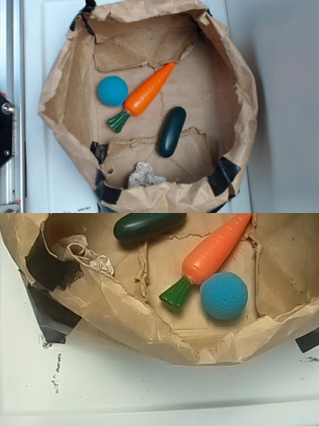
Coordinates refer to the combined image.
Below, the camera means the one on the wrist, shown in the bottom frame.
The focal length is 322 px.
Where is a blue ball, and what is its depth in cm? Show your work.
Location: (224, 295)
Opposite edges: (220, 273), (228, 320)
Apparent span = √((228 - 220)² + (320 - 273)²) = 48 px
Actual span ≈ 4.0 cm
Distance from the camera = focal length × actual span / apparent span = 322 × 4.0 / 48 = 26.8 cm
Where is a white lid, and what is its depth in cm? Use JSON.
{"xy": [181, 391], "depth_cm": 29.3}
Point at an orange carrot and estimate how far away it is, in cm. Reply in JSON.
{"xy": [216, 251], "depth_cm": 28.4}
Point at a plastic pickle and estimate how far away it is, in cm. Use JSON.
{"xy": [149, 220], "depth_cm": 28.1}
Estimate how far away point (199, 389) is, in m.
0.29
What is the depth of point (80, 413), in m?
0.29
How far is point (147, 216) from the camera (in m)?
0.28
